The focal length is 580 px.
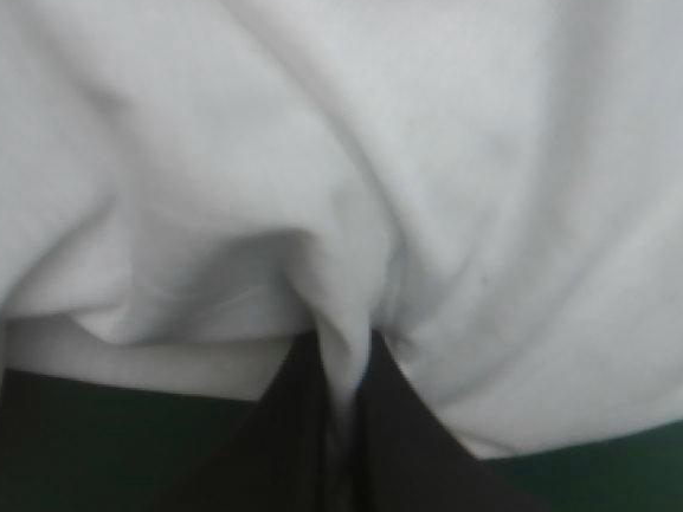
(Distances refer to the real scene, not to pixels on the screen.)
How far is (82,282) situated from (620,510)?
12.7cm

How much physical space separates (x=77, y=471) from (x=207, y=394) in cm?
3.2

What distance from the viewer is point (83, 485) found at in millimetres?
127

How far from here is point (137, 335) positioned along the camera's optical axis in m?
0.113

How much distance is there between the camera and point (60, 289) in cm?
10.7

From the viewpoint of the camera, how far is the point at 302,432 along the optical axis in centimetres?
8.1

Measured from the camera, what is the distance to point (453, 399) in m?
0.128

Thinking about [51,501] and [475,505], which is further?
[51,501]

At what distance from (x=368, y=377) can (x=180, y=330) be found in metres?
0.041

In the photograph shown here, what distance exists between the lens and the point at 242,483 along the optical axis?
6.9cm

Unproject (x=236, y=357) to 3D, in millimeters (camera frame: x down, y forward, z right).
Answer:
(21, 121, -21)

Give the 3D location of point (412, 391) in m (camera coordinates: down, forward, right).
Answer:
(0.021, 0.093, 0.011)

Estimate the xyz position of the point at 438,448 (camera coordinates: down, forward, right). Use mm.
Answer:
(25, 78, 12)

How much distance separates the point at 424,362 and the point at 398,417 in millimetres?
39

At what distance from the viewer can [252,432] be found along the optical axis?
0.081m

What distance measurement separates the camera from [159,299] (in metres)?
0.108

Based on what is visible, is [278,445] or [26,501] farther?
[26,501]

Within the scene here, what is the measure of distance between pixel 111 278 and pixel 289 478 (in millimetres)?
56

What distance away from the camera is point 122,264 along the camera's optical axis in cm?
10.7

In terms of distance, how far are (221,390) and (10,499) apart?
0.051 metres
